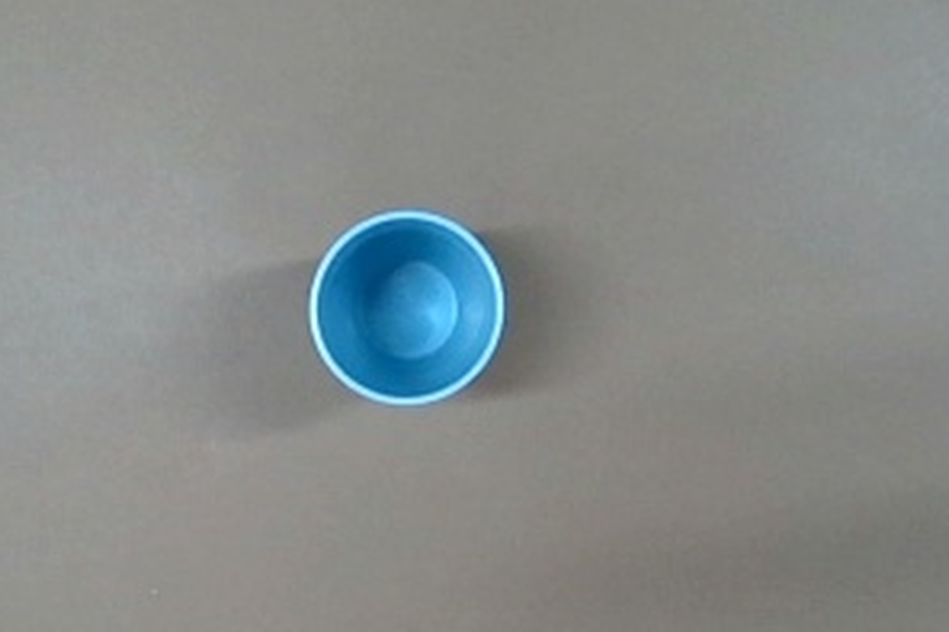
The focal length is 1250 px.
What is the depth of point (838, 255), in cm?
60.2
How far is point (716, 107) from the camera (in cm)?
59.3
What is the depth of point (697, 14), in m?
0.588
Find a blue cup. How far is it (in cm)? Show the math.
Location: (405, 293)
Edge pixels: (309, 307), (504, 307)
Apparent span = 504 - 309 = 195 px
Real span ~ 8.6 cm
Distance from the camera = focal length * real span / apparent span = 1250 * 8.6 / 195 = 55.1 cm
